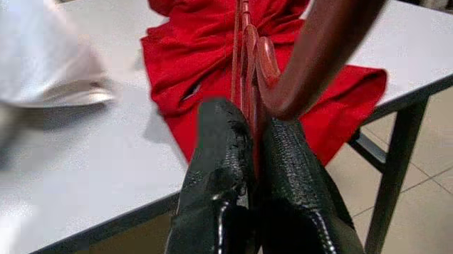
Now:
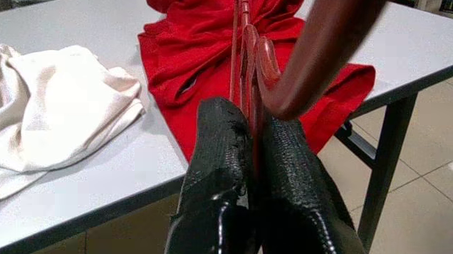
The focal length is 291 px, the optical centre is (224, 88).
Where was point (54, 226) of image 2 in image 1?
[53, 243]
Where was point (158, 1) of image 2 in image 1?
[160, 4]
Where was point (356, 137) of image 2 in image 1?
[367, 142]
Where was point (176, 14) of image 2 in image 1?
[179, 17]
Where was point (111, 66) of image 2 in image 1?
[113, 72]
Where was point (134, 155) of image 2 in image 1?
[137, 166]
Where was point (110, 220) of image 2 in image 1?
[112, 236]
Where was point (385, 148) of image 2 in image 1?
[396, 151]
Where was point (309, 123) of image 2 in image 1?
[320, 130]
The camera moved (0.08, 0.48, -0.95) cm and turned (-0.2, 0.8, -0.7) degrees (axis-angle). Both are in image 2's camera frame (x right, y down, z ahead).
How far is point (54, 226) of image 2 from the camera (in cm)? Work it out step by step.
Match in image 1: (53, 243)
Lens distortion: small
Corrected for the turn = (53, 243) rotated by (0.2, -0.8, 0.7) degrees = (46, 241)
Parallax in y = 241 - 226 = 15 px
Pixels from centre = 241 - 88 = 153 px
Depth = (focal length * move down - pixels from centre * move ahead) / parallax = (291 * 0.48 - 153 * (-0.95)) / 15 = (139.68 - (-145.35)) / 15 = 285.03 / 15 = 19.0 cm
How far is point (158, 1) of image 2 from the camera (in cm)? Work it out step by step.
Match in image 1: (160, 4)
Lens distortion: small
Corrected for the turn = (160, 4) rotated by (0.2, -0.8, 0.7) degrees = (157, 2)
Parallax in x = 157 - 158 = -1 px, too small to triangulate
Depth by eye: about 39.5 cm
